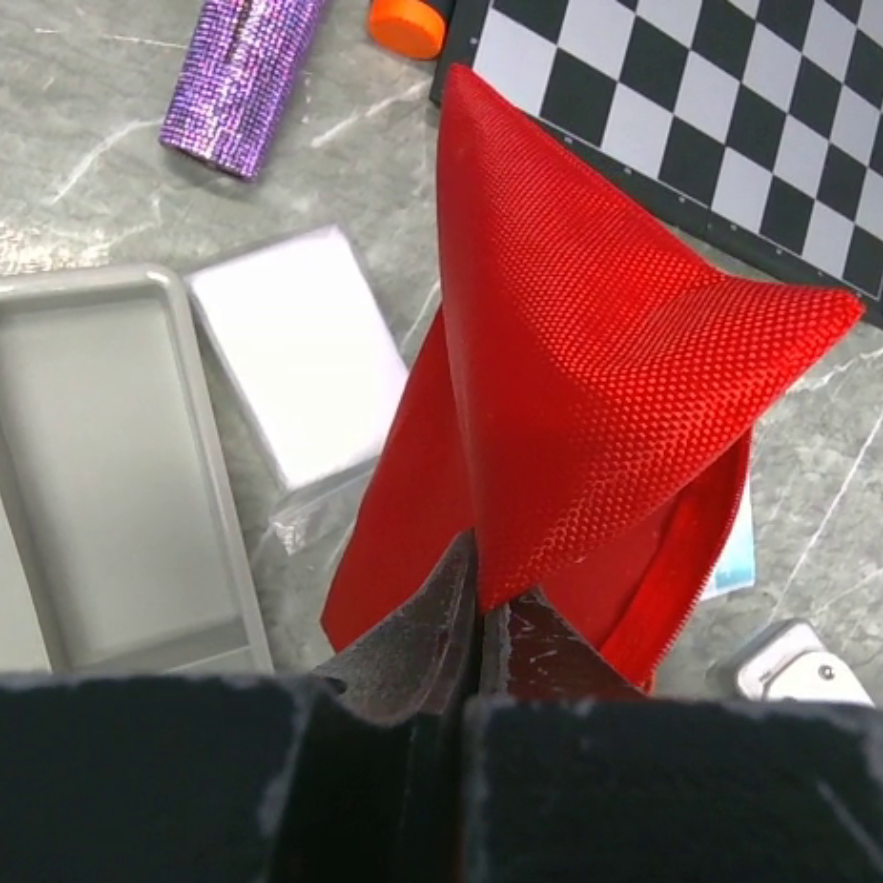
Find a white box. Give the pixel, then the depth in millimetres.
(300, 351), 300 millimetres
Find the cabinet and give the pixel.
This photo doesn't show any cabinet.
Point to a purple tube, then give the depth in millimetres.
(245, 79), 267 millimetres
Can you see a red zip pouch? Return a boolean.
true
